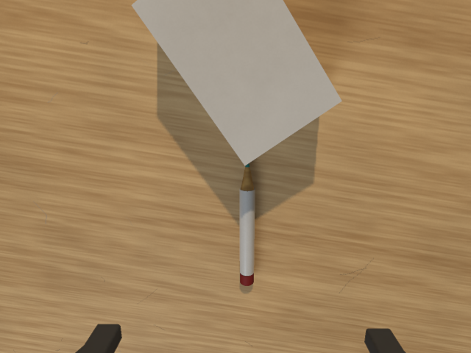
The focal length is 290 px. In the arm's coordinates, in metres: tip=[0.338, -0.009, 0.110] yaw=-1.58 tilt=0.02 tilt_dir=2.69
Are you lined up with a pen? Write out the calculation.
Pen: pixel (246, 228)
Going straight down, the gripper lands at: (243, 223)
Error right in the image ≈ 0.003 m
Error up in the image ≈ -0.004 m
Image right, in the arm's axes = (cos(yaw), sin(yaw)) = (cos(-1.58), sin(-1.58)) = (-0.009, -1.000)
Image up, in the arm's axes = (-sin(yaw), cos(yaw)) = (1.000, -0.009)
Move = error right · image right + error up · image up = 0.003 · (-0.009, -1.000) + (-0.004) · (1.000, -0.009) = (-0.004, -0.003) m
Target = tip + move = (0.338, -0.009) + (-0.004, -0.003) = (0.334, -0.012) m
Distance to move = √((-0.004)² + (-0.003)²) = 0.005 m
Lined up (within 0.02 m)? 0.005 < 0.02, so yes
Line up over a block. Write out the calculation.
Block: pixel (243, 67)
Going straight down, the gripper lands at: (243, 223)
Error right in the image ≈ 0.000 m
Error up in the image ≈ 0.100 m
Image right, in the arm's axes = (cos(yaw), sin(yaw)) = (cos(-1.58), sin(-1.58)) = (-0.009, -1.000)
Image up, in the arm's axes = (-sin(yaw), cos(yaw)) = (1.000, -0.009)
Move = error right · image right + error up · image up = 0.000 · (-0.009, -1.000) + 0.100 · (1.000, -0.009) = (0.100, -0.001) m
Target = tip + move = (0.338, -0.009) + (0.100, -0.001) = (0.438, -0.010) m
Distance to move = √(0.100² + (-0.001)²) = 0.100 m
Lined up already (within 0.02 m)? 0.100 ≥ 0.02, so no
